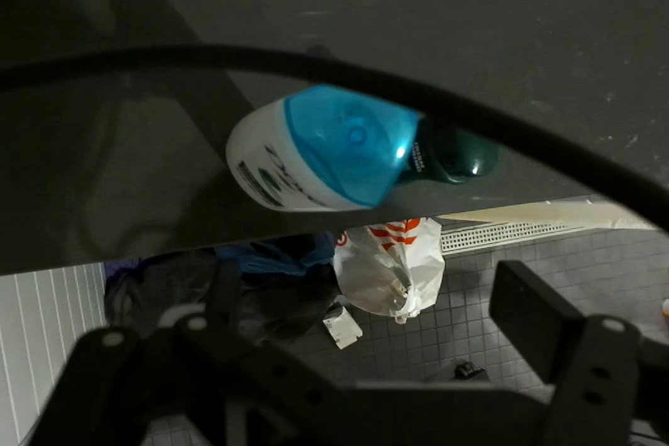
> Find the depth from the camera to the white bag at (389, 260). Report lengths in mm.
That's 1134 mm.
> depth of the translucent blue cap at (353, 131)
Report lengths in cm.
It's roughly 15.4 cm from the lens.
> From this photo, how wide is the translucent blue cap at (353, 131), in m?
Looks like 0.043 m.
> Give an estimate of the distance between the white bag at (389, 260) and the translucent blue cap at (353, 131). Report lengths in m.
About 1.016 m, straight-line.
